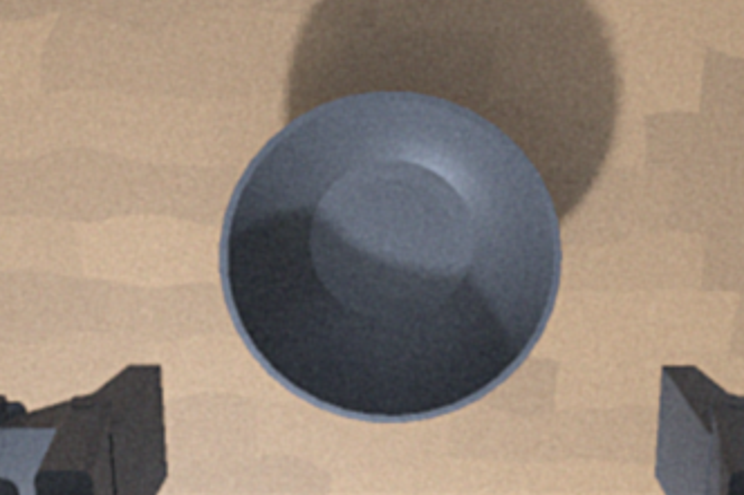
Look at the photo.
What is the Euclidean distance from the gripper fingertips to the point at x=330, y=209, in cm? It's 18.8 cm.
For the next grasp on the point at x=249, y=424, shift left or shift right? Easy: left.
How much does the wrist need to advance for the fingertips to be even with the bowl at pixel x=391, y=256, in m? Still 0.186 m.
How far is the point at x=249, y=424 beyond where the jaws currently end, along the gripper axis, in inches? About 7.4 in, forward only.
